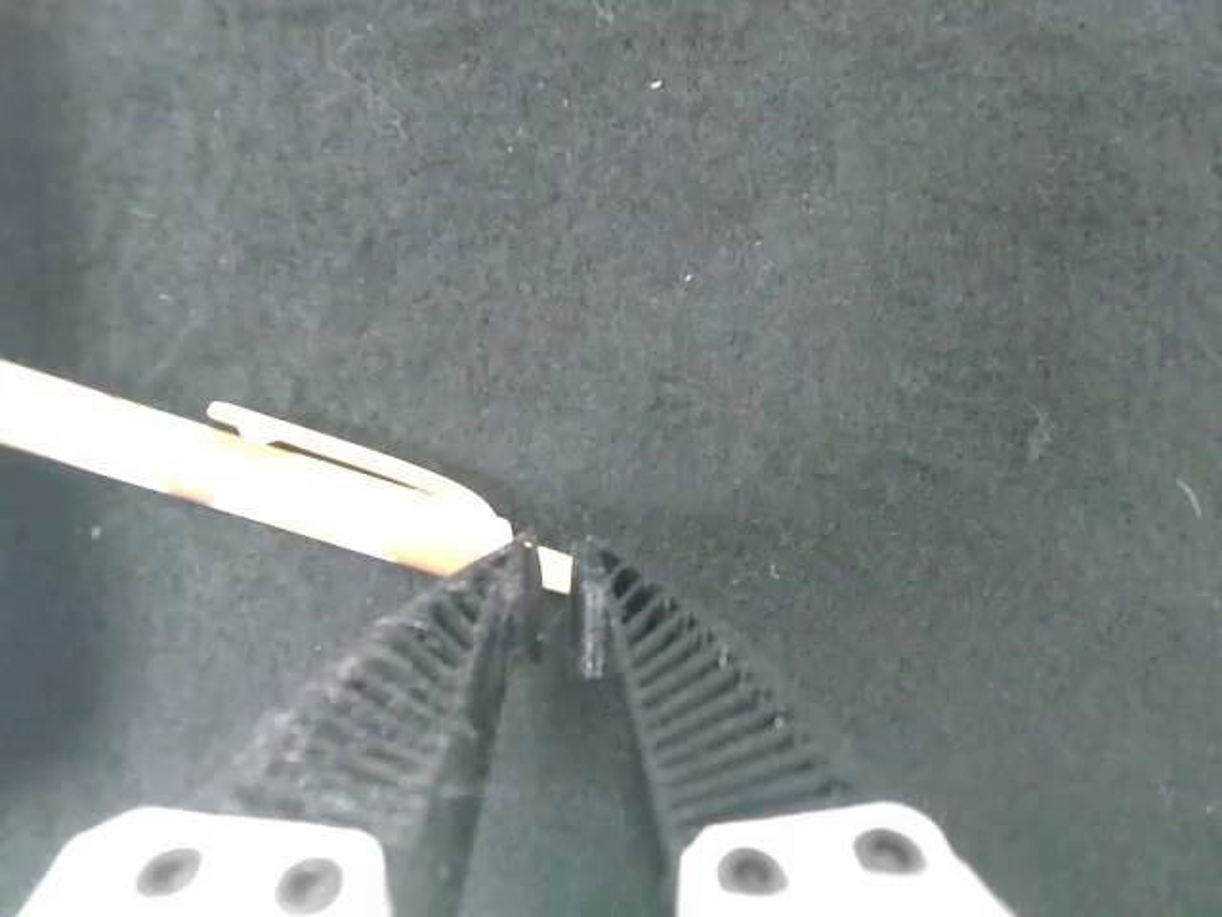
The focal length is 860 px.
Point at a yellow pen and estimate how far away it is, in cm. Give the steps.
Position in the image: (251, 469)
Edge pixels: (237, 516), (267, 416)
Span in the image = sqrt((267 - 237)**2 + (516 - 416)**2) = 104 px
True span ~ 1.6 cm
Depth = focal length * true span / span in the image = 860 * 1.6 / 104 = 13.2 cm
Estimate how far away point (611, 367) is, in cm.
13.7
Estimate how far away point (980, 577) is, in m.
0.141
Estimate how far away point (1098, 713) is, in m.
0.142
